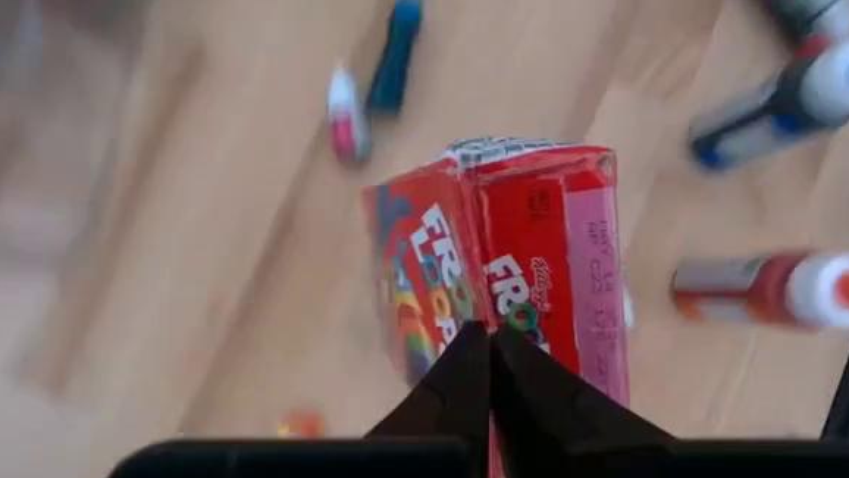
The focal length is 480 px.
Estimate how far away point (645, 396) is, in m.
0.27
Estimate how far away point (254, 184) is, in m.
0.26
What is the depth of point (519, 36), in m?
0.27
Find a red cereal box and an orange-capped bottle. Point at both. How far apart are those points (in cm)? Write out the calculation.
Red cereal box: at (495, 227), depth ≈ 10.2 cm
Orange-capped bottle: at (810, 290), depth ≈ 18.2 cm
Difference across the image ≈ 13.1 cm
Depth difference = 18.2 - 10.2 = 8.0 cm
Distance = sqrt(difference across the image^2 + depth difference^2) = sqrt(13.1^2 + 8.0^2) = 15.3 cm
